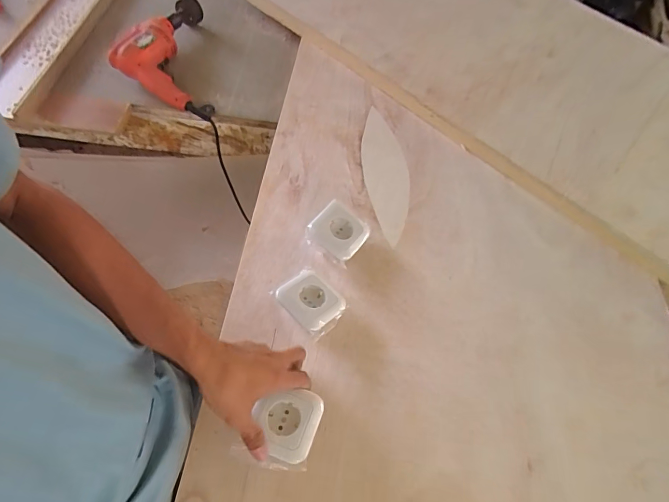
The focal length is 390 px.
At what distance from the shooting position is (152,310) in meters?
0.382

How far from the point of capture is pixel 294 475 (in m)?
0.467

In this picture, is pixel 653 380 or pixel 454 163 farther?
pixel 454 163

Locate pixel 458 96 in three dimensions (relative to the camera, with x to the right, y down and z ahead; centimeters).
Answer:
(24.8, -30.9, 78.6)

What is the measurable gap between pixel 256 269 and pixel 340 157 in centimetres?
27.7

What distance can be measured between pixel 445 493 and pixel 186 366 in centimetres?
34.2

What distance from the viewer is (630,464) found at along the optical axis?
49.8cm

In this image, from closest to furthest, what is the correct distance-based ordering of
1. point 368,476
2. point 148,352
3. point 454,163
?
1. point 148,352
2. point 368,476
3. point 454,163

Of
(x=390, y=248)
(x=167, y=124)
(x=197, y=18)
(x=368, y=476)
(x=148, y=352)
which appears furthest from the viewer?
(x=197, y=18)

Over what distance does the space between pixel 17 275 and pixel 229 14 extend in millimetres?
997

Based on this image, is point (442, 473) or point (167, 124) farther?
point (167, 124)

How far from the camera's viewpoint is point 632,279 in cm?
63.4

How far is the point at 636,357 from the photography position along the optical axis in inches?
22.81

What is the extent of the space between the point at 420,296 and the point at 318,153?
0.329 metres

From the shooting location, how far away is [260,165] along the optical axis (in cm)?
93.6

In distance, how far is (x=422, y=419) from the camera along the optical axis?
50.7 centimetres

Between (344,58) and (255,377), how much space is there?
72.5cm

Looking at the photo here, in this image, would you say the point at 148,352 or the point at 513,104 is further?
the point at 513,104

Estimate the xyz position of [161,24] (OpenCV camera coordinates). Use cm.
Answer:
(-37.9, -49.6, 85.6)

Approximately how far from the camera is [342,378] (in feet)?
1.729

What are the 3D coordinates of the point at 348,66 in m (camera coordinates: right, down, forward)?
(0.031, -0.410, 0.871)

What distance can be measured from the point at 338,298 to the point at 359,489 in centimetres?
23.6

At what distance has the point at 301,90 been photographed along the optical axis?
83.4cm
